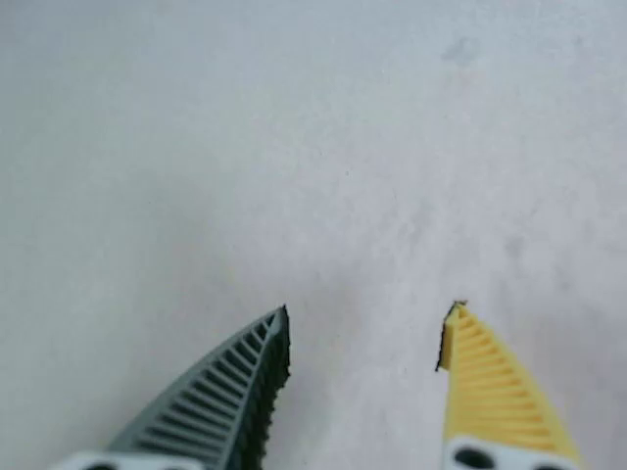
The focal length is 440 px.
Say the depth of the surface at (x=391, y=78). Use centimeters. Relative to the camera, the surface at (x=391, y=78) sits at a depth of 25.3 centimeters.
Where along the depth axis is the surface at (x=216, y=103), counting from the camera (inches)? The distance between the lens and the surface at (x=216, y=103) is 10.0 inches.
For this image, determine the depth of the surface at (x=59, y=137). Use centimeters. The depth of the surface at (x=59, y=137) is 25.2 centimeters.
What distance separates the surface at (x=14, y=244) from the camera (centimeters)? The estimated depth of the surface at (x=14, y=244) from the camera is 21.9 centimeters.
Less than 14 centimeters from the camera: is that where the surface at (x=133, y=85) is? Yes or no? no
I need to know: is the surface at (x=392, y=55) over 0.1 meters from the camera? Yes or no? yes
